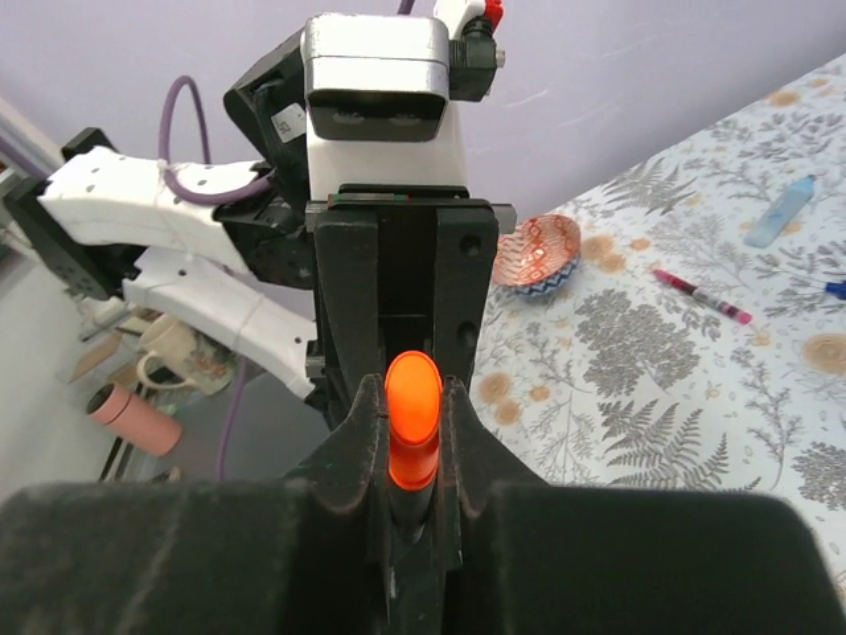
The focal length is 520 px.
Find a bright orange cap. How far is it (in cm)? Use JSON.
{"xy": [414, 416], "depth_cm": 12.3}
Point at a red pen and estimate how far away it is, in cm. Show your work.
Pixel: (702, 295)
Edges: (653, 271), (750, 321)
Apparent span = √((750 - 653)² + (321 - 271)²) = 109 px
True span ≈ 11.2 cm
Distance = focal length × true span / apparent span = 520 × 11.2 / 109 = 53.4 cm
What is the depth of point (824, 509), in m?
0.352
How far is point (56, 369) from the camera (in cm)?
237.4
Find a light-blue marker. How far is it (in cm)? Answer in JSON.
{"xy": [780, 212], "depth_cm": 51.5}
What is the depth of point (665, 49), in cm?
64.9
